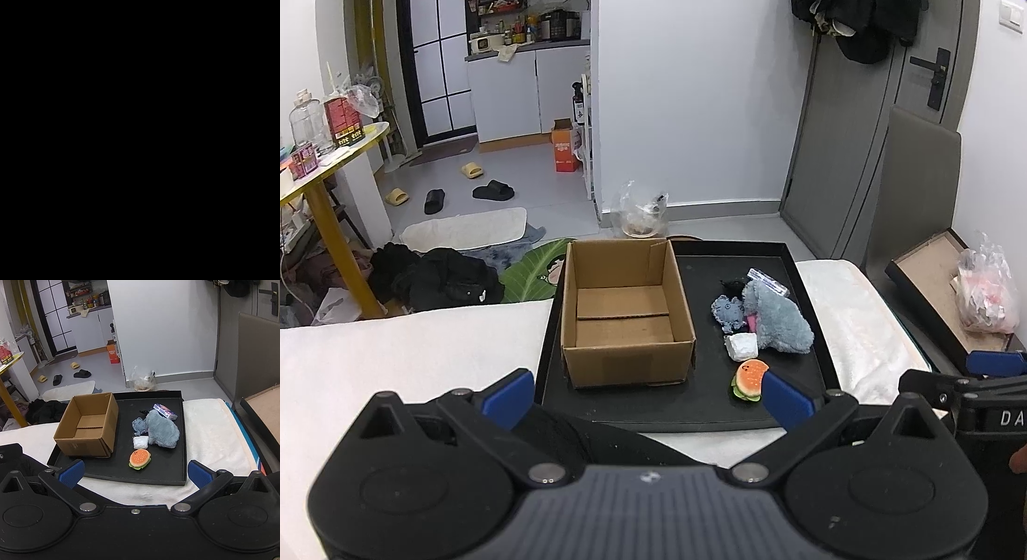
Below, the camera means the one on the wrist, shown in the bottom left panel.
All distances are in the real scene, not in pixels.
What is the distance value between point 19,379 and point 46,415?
708mm

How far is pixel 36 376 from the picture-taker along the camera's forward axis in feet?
7.020

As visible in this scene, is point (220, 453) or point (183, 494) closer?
point (183, 494)

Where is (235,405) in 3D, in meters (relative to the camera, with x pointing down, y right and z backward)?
(-0.059, 0.388, -0.564)

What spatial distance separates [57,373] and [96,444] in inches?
83.47

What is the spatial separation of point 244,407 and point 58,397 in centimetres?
166.4

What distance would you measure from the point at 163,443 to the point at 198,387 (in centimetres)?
116.8

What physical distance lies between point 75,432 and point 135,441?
227 mm

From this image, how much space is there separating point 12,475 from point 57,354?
3346 mm

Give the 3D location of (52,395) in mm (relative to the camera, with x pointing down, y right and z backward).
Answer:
(-279, -979, -1599)

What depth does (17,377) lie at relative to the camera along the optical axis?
124.2cm

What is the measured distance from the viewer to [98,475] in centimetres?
38.8

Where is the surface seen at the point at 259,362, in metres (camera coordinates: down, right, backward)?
(-0.234, 0.488, -0.485)

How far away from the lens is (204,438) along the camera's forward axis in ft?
1.430

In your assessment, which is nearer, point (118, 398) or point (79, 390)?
point (118, 398)

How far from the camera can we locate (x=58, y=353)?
269.6 centimetres

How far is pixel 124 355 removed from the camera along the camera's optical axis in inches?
51.09

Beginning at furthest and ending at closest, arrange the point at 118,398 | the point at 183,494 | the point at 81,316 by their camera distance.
the point at 81,316 > the point at 118,398 > the point at 183,494

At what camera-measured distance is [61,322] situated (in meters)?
2.280

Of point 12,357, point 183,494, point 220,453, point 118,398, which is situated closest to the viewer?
point 183,494

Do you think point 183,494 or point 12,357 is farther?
point 12,357

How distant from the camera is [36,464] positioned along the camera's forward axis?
271mm

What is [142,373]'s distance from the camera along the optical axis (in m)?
1.324
